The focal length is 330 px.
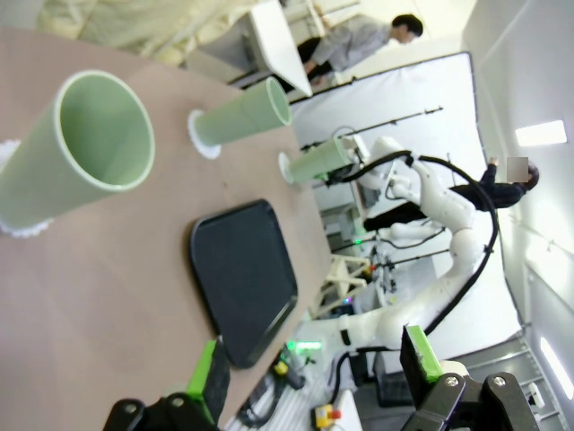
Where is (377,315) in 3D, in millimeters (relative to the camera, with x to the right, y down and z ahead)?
(286, 302, 989)

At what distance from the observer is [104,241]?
33.6 centimetres

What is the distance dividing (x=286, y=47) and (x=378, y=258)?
1868mm

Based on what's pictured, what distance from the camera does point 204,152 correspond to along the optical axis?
57.7cm

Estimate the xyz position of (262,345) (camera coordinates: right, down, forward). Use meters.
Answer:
(-0.047, 0.231, 0.579)

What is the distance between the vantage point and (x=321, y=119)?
2757mm

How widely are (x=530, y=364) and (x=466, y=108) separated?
3.09 metres

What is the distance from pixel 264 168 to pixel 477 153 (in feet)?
8.43

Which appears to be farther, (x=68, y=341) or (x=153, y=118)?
(x=153, y=118)

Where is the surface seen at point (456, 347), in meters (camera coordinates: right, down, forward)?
(1.690, 1.265, 2.792)

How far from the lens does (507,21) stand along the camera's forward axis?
2.04m

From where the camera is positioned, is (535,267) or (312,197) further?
(535,267)

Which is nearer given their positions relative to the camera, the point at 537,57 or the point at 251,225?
the point at 251,225

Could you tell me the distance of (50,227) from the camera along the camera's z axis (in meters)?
0.27

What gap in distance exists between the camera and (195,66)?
2229mm

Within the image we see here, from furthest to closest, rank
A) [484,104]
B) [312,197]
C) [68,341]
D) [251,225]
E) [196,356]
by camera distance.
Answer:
1. [484,104]
2. [312,197]
3. [251,225]
4. [196,356]
5. [68,341]

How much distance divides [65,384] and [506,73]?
3.68 m

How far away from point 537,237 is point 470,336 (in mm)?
1372

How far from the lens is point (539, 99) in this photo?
82.57 inches

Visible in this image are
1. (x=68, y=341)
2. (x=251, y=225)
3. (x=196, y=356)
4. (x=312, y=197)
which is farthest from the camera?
(x=312, y=197)

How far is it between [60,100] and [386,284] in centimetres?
260.1

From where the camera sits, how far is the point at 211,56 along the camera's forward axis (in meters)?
2.48

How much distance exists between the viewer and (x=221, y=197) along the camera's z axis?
1.968 feet
